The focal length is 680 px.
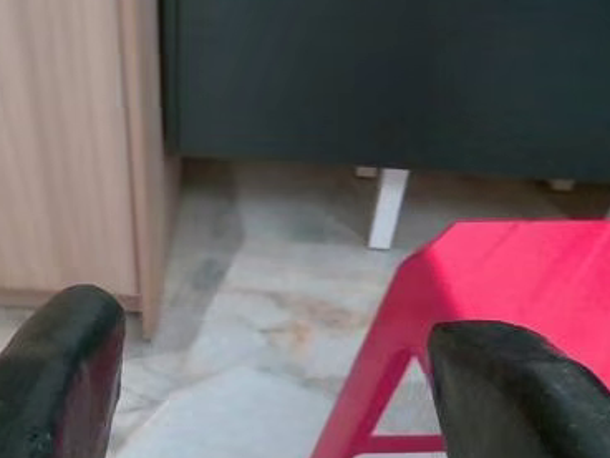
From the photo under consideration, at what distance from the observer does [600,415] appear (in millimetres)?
72

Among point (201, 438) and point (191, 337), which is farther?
point (191, 337)

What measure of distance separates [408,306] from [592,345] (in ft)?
0.417

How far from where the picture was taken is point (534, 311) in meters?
0.443

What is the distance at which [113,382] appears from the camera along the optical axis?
0.099 meters

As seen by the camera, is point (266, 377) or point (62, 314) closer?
point (62, 314)

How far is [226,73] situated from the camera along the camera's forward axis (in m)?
0.915

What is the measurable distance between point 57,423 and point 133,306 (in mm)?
909

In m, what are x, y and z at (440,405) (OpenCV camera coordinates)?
(0.021, 0.028, 0.106)

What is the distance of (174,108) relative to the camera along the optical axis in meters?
0.937

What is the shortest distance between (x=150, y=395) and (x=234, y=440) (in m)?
0.135

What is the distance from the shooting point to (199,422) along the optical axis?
0.867 metres

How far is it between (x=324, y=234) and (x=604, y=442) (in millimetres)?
1175

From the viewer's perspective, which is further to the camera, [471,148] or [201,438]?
[471,148]

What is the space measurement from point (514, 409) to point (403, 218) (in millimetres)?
1239

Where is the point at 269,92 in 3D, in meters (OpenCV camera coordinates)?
(-0.050, -0.183, 0.934)

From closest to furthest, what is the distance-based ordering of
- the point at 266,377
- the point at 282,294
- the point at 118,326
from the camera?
the point at 118,326
the point at 266,377
the point at 282,294

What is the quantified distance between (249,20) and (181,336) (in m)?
0.452

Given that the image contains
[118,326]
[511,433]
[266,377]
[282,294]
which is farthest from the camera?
[282,294]

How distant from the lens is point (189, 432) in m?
0.850

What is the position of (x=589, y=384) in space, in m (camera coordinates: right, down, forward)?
(0.031, 0.017, 0.077)

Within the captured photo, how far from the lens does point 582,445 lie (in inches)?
2.67

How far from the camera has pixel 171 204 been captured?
1.098 metres
